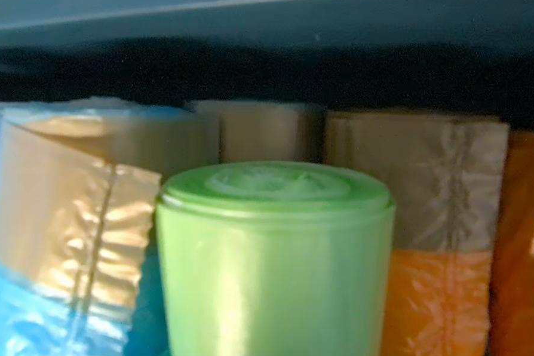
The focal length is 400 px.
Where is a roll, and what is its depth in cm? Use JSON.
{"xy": [272, 280], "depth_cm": 6.4}
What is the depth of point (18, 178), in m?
0.078
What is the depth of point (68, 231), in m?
0.073
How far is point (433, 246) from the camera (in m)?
0.087
